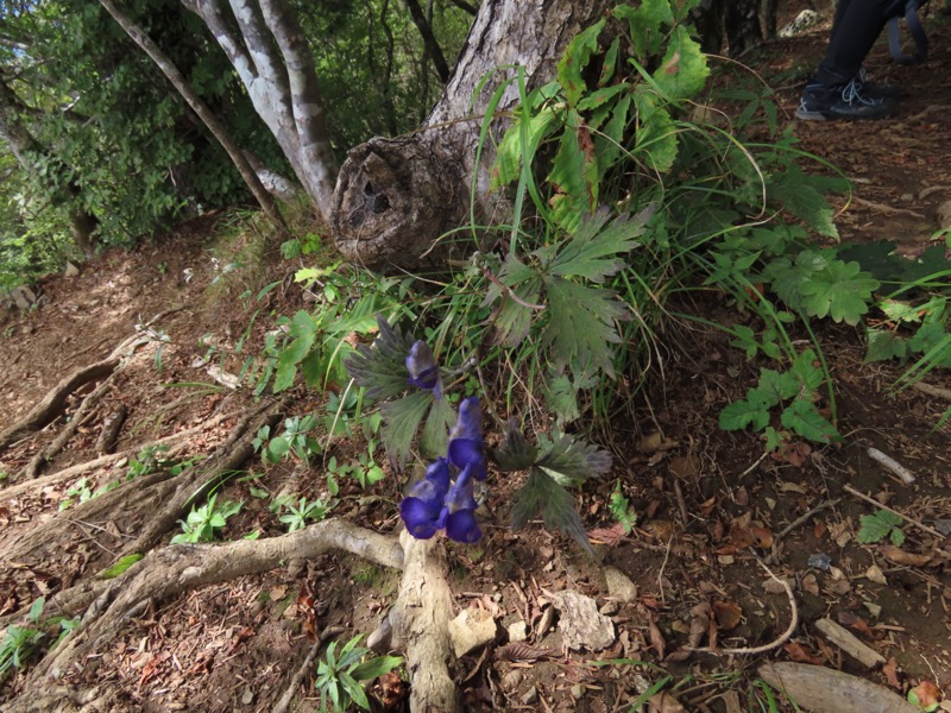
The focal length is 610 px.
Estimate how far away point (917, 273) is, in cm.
75.5
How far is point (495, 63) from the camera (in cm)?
80.9
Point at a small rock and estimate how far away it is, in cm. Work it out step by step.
Location: (583, 622)
Edge pixels: (558, 593), (605, 648)
Apparent span = √((605 − 558)² + (648 − 593)²) = 72 px
Actual span ≈ 7.4 cm
Distance from the camera = focal length × actual span ÷ apparent span = 610 × 7.4 ÷ 72 = 62.7 cm
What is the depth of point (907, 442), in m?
0.690
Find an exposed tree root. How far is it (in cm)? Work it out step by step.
Location: (206, 572)
Edge pixels: (31, 675), (377, 532)
Apparent span = √((377 − 31)² + (675 − 532)²) = 374 px
Actual span ≈ 46.3 cm
Distance from the camera = focal length × actual span ÷ apparent span = 610 × 46.3 ÷ 374 = 75.5 cm
